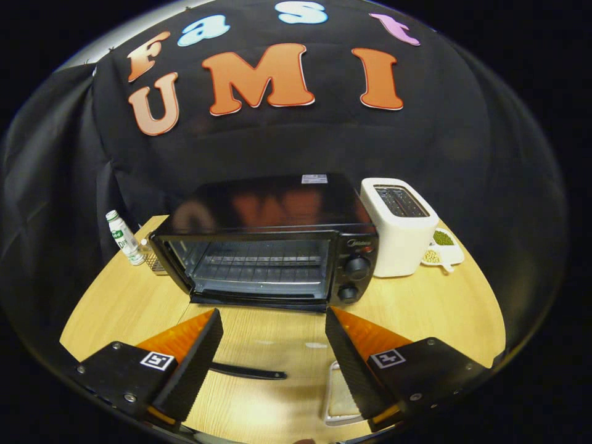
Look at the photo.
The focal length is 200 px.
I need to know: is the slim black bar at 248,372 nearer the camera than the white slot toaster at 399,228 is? Yes
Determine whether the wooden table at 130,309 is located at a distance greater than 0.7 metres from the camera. No
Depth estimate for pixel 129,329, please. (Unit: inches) Estimated at 10.6 inches.
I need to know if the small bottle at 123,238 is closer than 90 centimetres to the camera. Yes
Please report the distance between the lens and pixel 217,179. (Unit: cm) Somewhere near 71.9 centimetres.
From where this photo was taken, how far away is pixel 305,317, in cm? 31.5 centimetres or so.
